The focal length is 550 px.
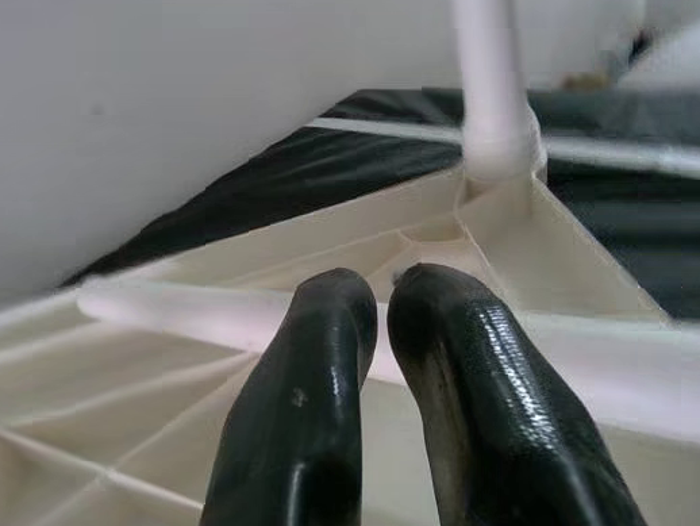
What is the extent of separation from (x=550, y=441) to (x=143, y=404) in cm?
26.6

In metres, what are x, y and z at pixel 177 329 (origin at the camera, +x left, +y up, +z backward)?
(0.093, -0.036, -0.294)

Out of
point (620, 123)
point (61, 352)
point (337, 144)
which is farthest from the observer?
point (337, 144)

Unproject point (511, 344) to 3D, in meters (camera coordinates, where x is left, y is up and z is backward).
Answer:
(-0.020, -0.010, -0.067)

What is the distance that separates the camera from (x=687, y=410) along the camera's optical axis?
17.4cm

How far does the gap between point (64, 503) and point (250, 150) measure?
1.507 ft

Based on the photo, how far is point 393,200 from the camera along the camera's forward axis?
0.384 meters

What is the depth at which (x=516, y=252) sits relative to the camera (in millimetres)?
319

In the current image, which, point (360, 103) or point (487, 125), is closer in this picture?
point (487, 125)

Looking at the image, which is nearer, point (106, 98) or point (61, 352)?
point (61, 352)

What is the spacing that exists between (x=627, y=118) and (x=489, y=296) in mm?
455

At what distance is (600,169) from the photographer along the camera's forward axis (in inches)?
16.31

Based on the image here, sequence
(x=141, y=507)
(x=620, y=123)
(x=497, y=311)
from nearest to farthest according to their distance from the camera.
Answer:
1. (x=497, y=311)
2. (x=141, y=507)
3. (x=620, y=123)

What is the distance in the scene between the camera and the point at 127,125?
52.4 centimetres

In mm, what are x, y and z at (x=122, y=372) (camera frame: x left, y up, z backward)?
(131, -63, -312)

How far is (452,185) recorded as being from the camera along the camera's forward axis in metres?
0.382

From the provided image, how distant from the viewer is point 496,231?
13.39 inches

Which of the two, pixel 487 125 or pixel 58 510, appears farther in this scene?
pixel 487 125

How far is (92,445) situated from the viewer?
272 millimetres

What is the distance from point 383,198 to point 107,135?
11.46 inches

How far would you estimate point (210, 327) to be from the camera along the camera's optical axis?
282 millimetres

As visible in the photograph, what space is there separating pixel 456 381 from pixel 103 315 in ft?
1.001

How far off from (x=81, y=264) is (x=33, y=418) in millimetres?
245
